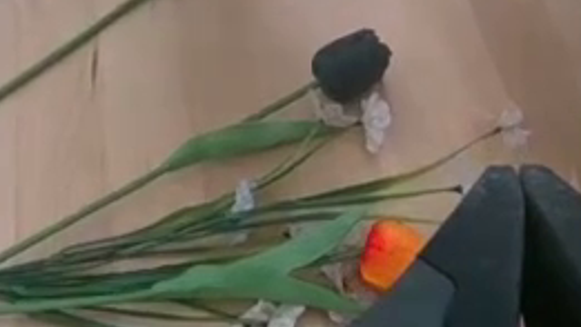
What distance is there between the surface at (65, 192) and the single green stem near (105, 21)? around 11.3 cm
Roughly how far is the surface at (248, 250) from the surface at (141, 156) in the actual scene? around 8.7 cm
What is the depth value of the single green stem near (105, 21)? around 46.7 cm
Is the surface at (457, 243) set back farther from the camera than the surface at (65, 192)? no
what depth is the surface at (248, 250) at around 38.7 cm
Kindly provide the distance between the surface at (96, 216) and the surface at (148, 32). around 12.2 cm
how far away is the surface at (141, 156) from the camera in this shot around 42.7 cm
